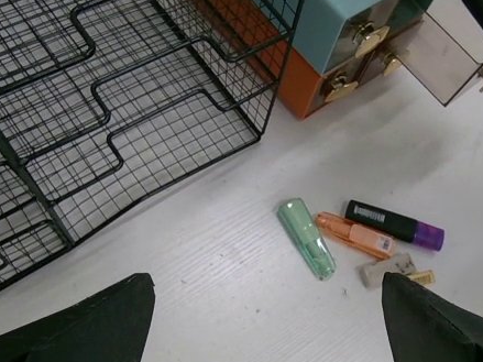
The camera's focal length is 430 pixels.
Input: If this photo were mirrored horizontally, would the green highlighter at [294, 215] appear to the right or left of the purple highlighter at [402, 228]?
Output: Right
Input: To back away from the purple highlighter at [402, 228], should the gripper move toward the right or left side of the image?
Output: Left
